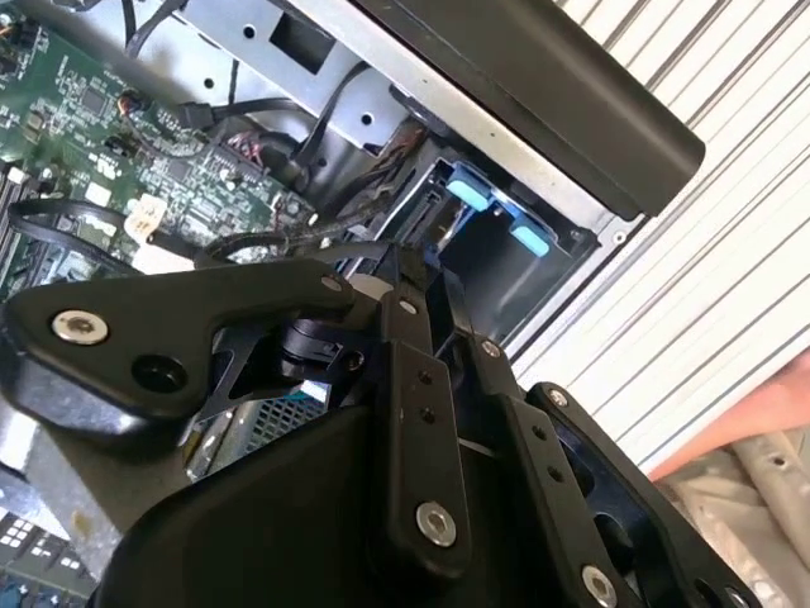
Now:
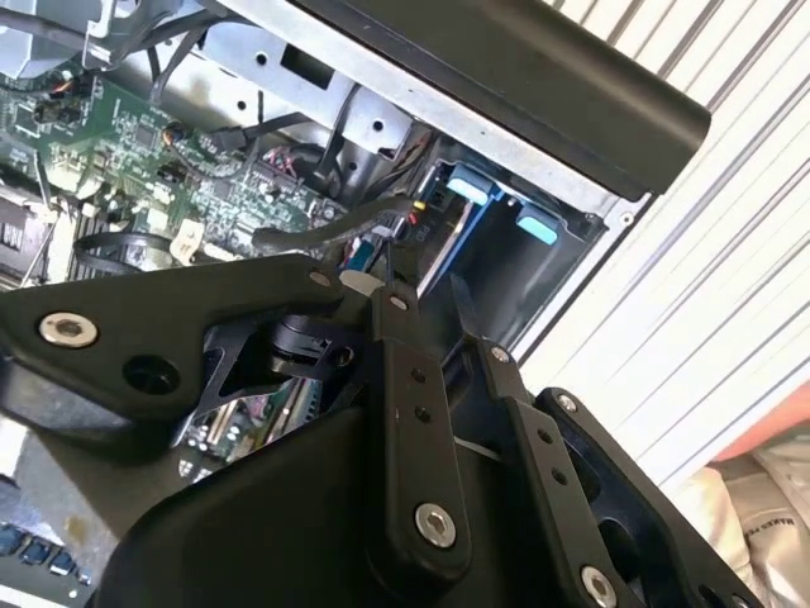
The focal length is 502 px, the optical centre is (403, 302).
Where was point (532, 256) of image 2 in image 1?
[512, 268]
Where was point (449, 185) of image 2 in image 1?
[449, 187]
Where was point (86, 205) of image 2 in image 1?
[14, 170]
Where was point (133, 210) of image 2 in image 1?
[70, 182]
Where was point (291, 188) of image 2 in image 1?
[255, 177]
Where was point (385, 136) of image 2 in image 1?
[373, 131]
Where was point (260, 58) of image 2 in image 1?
[247, 31]
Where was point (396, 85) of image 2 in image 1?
[410, 73]
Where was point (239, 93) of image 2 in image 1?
[210, 68]
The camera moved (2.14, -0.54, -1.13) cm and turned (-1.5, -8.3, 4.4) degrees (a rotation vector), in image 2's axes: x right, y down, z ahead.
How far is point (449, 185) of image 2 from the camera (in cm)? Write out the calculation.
Match in image 1: (449, 187)
Lens distortion: small
With the camera's turn undone = (449, 187) rotated by (1.5, 8.3, -4.4) degrees = (514, 164)
Disparity in x = 514 - 449 = 65 px
Pixels from centre = 514 - 403 = 111 px
Depth = (focal length * move right - pixels from centre * move ahead) / disparity = (502 * 2.14 - 111 * (-1.13)) / 65 = (1074.28 - (-125.43)) / 65 = 1199.71 / 65 = 18.5 cm
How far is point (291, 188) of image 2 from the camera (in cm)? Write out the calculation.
Match in image 1: (255, 177)
Lens distortion: small
With the camera's turn undone = (255, 177) rotated by (1.5, 8.3, -4.4) degrees = (321, 176)
Disparity in x = 321 - 291 = 30 px
Pixels from centre = 321 - 403 = -82 px
Depth = (focal length * move right - pixels from centre * move ahead) / disparity = (502 * 2.14 - (-82) * (-1.13)) / 30 = (1074.28 - 92.66) / 30 = 981.62 / 30 = 32.7 cm
